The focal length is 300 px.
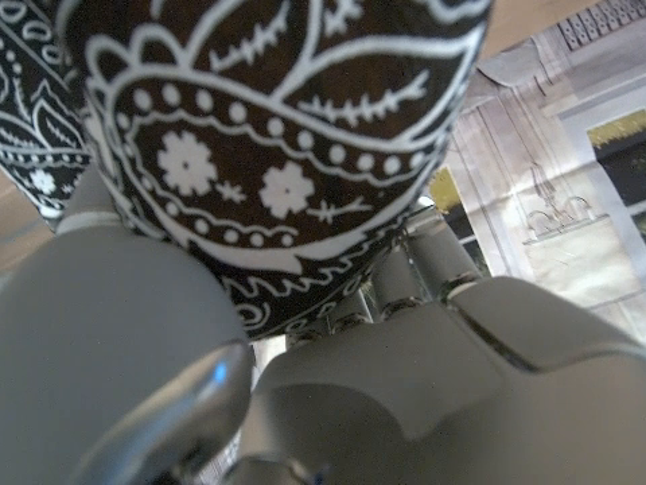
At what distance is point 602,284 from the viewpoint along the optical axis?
0.452 m

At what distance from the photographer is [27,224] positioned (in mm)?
490

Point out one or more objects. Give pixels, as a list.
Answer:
- bandana (277, 135)

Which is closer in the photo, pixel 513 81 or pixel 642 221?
pixel 642 221

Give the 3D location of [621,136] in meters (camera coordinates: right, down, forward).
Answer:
(0.443, -0.144, 0.470)

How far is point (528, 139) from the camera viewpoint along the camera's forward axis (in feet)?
1.637

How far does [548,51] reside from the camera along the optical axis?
1.677ft

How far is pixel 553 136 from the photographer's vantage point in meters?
0.489

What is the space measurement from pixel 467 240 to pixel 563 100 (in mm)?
245

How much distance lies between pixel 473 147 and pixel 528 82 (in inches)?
4.88

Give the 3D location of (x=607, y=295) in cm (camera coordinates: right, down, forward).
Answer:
(41.0, 7.1, 44.9)

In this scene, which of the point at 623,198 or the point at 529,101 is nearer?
the point at 623,198

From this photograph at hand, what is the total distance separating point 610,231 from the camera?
45.4 cm

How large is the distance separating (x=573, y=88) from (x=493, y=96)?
111 millimetres

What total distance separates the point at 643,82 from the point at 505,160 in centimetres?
20.8

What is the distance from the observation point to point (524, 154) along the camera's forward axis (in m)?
0.497

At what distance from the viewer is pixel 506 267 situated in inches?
19.31
